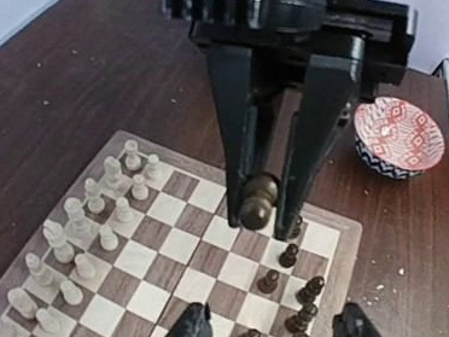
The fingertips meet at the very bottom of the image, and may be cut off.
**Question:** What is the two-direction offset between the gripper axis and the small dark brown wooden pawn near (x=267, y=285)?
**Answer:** 0.2 in to the left / 7.3 in down.

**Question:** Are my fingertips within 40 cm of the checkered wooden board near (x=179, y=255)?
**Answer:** Yep.

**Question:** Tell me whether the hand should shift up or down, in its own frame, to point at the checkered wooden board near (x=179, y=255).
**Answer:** Down.

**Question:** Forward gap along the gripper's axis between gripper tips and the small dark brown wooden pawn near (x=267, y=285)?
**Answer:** 6.8 in.

